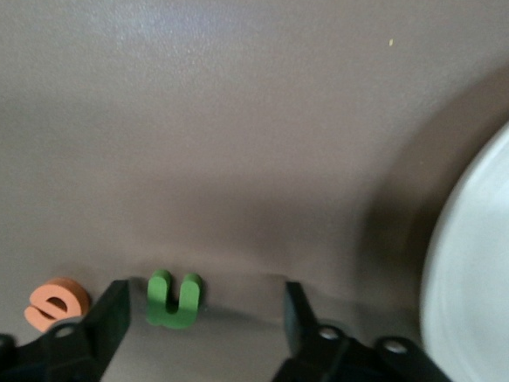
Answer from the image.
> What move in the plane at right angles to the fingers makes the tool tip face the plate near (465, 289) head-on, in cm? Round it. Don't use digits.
right by eleven centimetres / up by one centimetre
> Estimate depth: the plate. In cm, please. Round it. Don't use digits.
fourteen centimetres
